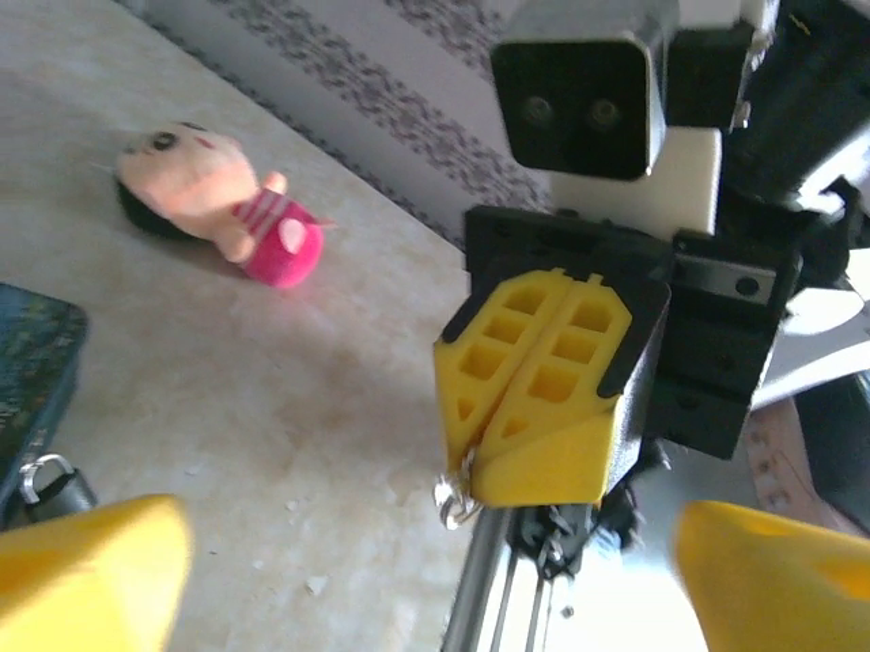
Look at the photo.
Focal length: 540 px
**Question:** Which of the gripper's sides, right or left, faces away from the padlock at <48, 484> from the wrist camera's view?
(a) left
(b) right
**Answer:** b

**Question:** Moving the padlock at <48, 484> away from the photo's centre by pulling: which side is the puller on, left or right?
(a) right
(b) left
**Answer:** b

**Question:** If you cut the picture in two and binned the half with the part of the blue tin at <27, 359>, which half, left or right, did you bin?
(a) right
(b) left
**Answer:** b

